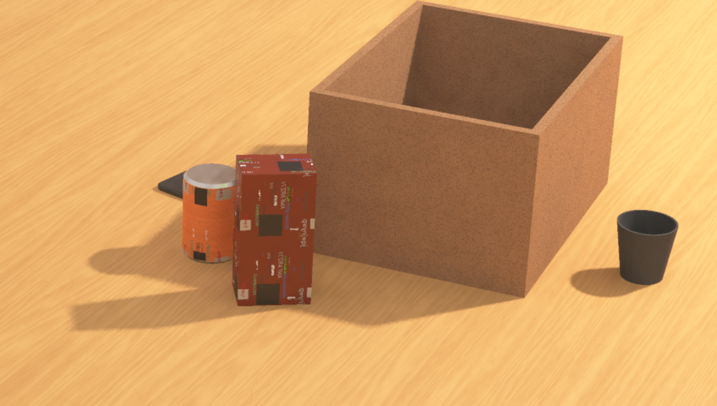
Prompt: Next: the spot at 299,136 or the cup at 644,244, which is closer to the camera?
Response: The cup at 644,244.

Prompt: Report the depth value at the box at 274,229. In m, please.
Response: Roughly 2.58 meters.

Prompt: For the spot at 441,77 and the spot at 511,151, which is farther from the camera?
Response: The spot at 441,77.

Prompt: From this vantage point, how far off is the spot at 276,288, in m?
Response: Roughly 2.62 meters.

